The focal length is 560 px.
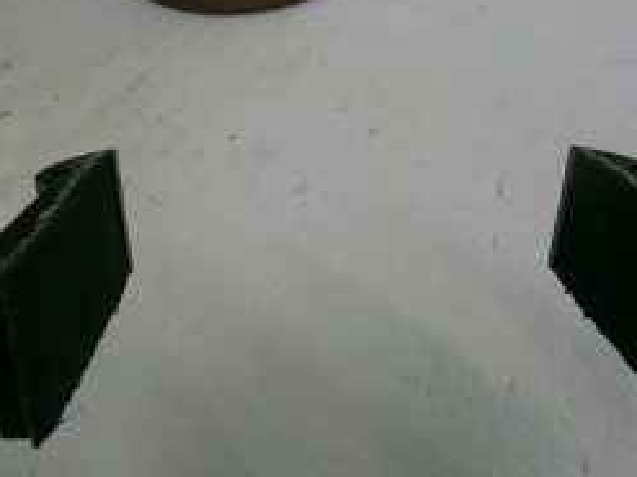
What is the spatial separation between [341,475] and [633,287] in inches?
2.52

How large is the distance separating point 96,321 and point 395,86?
0.444ft

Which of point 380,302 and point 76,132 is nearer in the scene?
point 380,302

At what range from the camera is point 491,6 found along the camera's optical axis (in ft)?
0.728

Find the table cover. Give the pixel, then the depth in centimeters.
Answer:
(331, 328), 13.3 centimeters

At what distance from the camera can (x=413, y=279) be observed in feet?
0.465

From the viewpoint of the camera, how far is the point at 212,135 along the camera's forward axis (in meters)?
0.176

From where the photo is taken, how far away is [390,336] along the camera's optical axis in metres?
0.132

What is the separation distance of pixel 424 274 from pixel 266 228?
4.3cm

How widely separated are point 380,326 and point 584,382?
0.045m

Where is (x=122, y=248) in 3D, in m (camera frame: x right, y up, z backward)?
(-0.036, -0.002, -0.102)

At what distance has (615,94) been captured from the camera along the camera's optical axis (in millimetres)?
186

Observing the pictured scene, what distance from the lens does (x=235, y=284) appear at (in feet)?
0.464

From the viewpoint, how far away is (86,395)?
0.124m

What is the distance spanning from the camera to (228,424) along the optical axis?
0.120 m

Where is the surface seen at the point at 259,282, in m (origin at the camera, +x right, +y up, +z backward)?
(-0.015, -0.011, -0.142)

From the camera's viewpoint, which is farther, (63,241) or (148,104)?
(148,104)

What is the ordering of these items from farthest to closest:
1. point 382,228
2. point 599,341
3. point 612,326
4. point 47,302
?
point 382,228 → point 599,341 → point 612,326 → point 47,302
